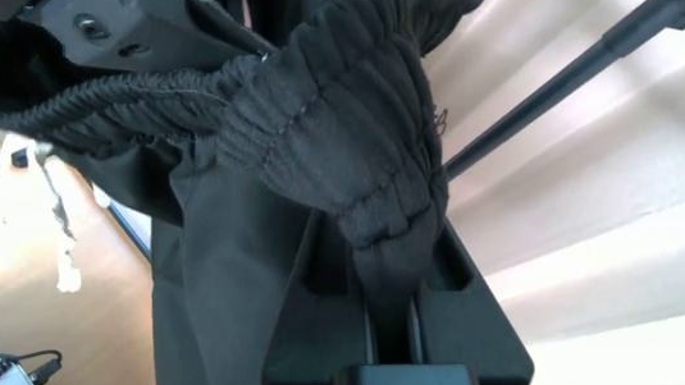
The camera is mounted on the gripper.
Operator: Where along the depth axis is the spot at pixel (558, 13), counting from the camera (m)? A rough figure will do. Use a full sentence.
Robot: The spot at pixel (558, 13) is at a depth of 0.47 metres.
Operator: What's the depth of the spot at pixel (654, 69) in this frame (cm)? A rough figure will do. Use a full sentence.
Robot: From the lens, the spot at pixel (654, 69) is about 45 centimetres away.
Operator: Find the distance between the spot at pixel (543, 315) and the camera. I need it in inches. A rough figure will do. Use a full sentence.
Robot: From where the picture was taken, the spot at pixel (543, 315) is about 32 inches away.
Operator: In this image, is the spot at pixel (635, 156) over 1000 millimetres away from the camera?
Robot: no
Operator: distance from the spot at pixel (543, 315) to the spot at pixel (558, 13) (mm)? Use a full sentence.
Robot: Going straight from the spot at pixel (543, 315) to the spot at pixel (558, 13) covers 575 millimetres.
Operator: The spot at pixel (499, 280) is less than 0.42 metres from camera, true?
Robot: no
